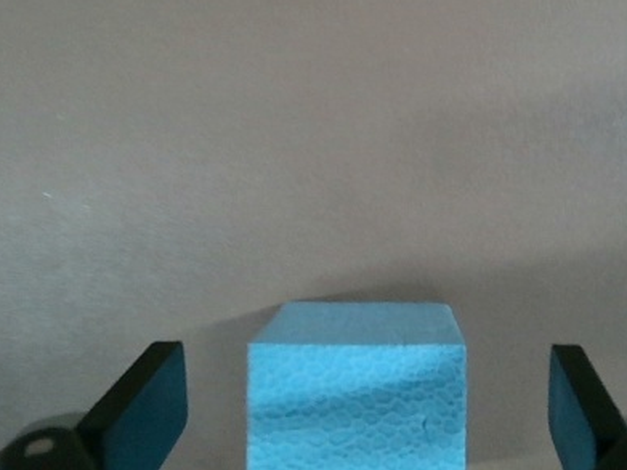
[request] In gripper terms, how much left/right and up/down until the tool tip points at the light blue block at [355, 408], in cm?
[reply] left: 0.3 and down: 0.8
